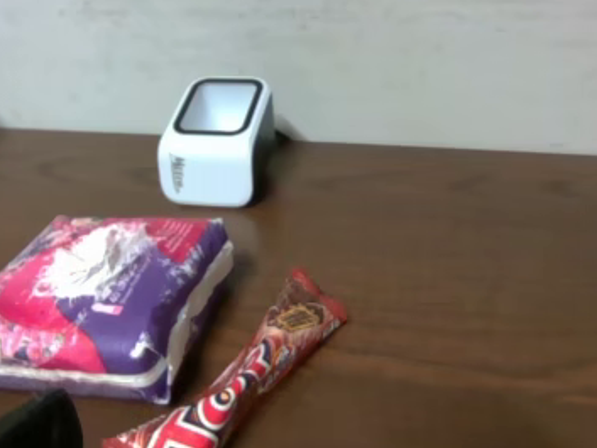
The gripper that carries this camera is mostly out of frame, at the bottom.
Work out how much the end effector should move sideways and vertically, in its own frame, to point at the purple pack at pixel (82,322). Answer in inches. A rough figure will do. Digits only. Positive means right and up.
(-5, -4)

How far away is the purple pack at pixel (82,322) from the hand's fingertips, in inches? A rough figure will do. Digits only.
9

